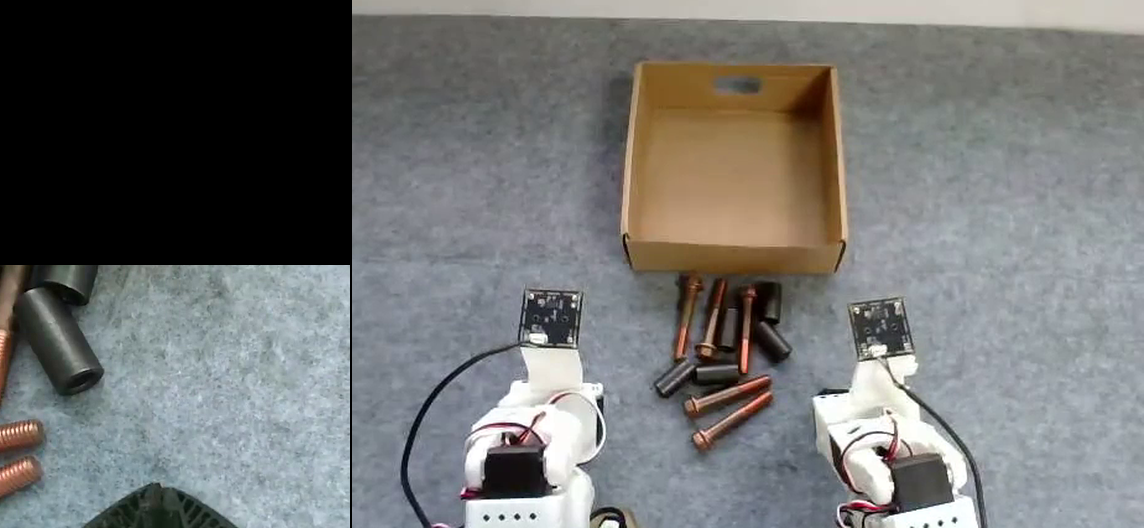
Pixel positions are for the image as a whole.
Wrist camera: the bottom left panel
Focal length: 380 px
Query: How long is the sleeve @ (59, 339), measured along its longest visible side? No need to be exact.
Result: Somewhere around 4 centimeters.
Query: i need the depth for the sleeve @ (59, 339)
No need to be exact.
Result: 13 centimeters or so.
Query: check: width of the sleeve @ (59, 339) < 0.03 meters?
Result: Yes.
